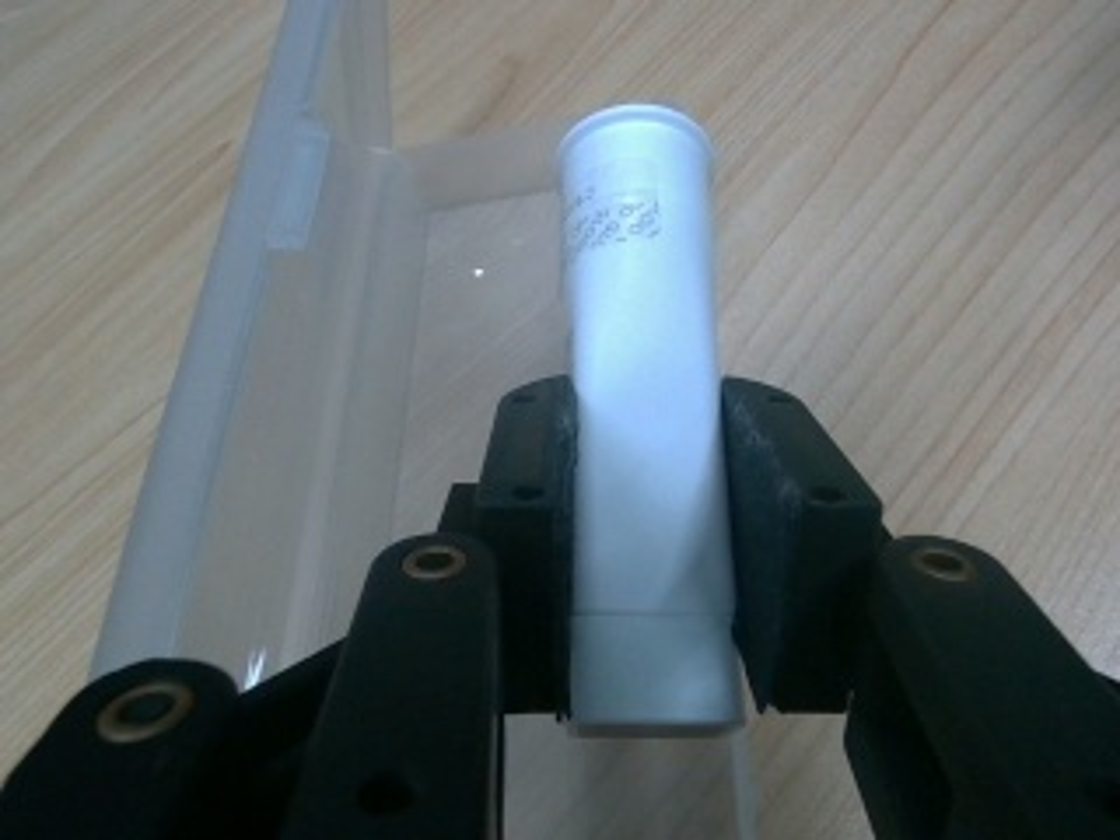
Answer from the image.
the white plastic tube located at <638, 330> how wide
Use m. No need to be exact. Around 0.02m across.
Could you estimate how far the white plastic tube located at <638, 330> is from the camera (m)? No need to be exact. Maybe 0.10m.
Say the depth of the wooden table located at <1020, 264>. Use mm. Roughly 157mm from the viewpoint.
